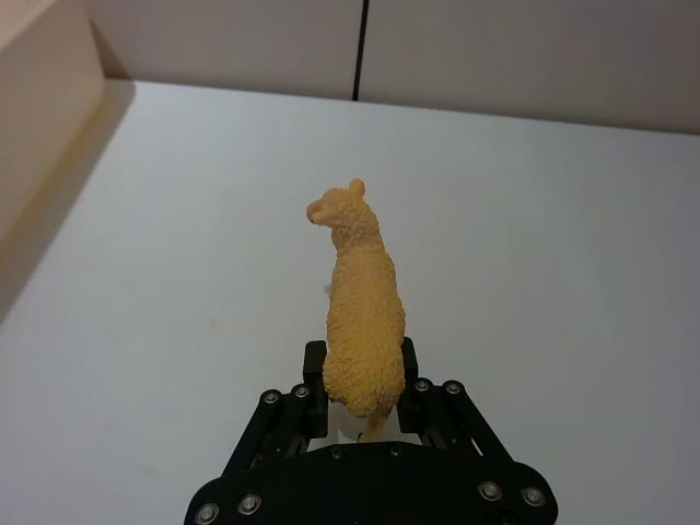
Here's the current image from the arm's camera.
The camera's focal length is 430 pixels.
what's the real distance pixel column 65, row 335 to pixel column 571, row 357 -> The estimated distance from pixel column 571, row 357 to pixel column 65, row 335 is 24.5 cm.
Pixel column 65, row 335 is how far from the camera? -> The camera depth at pixel column 65, row 335 is 19.8 cm.
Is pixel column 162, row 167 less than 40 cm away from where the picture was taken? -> Yes.
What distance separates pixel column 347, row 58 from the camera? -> Relative to the camera, pixel column 347, row 58 sits at a depth of 32.1 cm.
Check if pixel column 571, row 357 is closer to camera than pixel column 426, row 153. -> Yes.
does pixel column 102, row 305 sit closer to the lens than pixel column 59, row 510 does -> No.
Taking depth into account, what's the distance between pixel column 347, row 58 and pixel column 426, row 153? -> Straight-line distance, pixel column 347, row 58 to pixel column 426, row 153: 9.3 cm.
